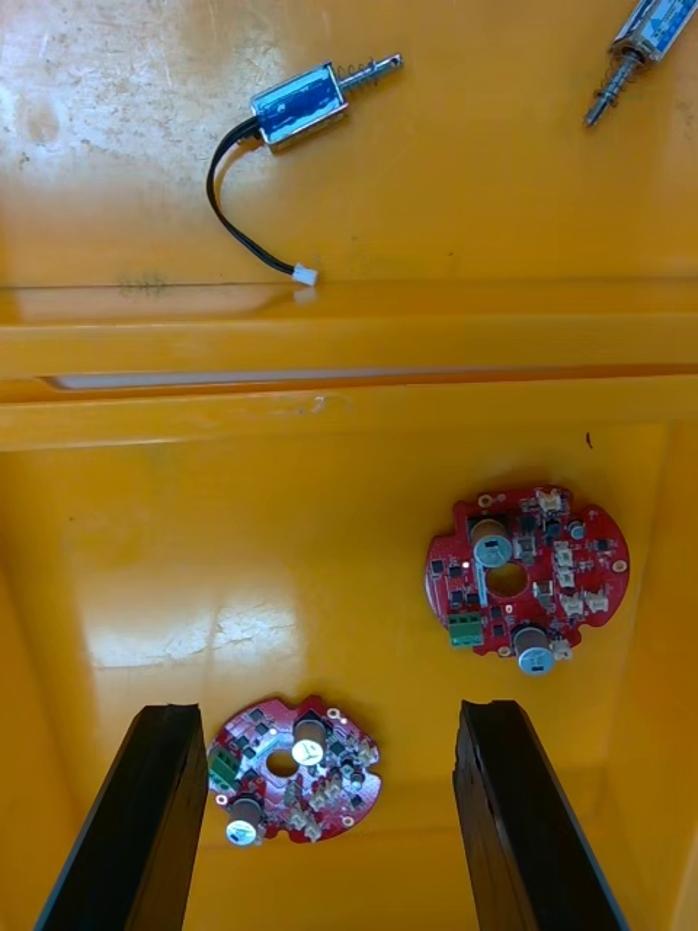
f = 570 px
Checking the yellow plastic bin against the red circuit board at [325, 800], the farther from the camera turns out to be the red circuit board.
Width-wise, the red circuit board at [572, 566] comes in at 91 mm.
